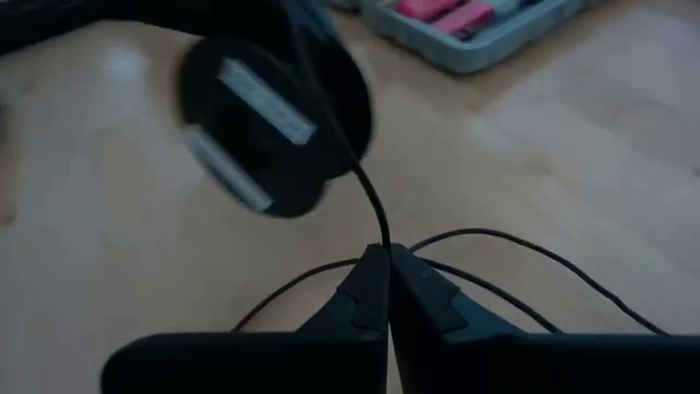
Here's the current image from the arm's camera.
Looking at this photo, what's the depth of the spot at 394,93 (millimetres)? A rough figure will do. 230 millimetres
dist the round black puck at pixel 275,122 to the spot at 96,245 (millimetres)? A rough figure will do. 144 millimetres
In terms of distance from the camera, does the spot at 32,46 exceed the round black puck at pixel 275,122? Yes
